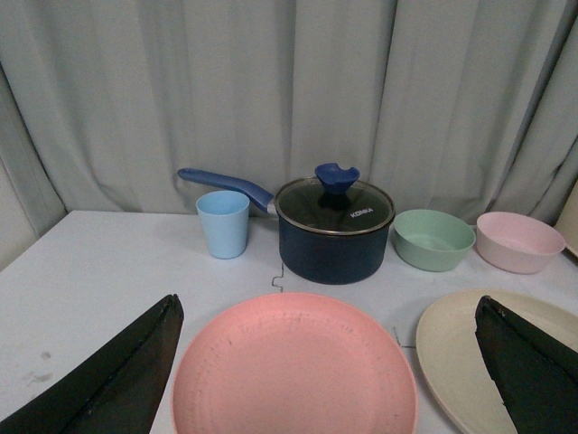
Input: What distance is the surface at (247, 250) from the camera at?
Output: 0.575 m
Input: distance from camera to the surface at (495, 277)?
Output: 0.527 m
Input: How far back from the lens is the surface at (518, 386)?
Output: 0.083 m
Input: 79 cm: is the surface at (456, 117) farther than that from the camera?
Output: no
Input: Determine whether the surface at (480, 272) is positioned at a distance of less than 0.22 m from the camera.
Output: no
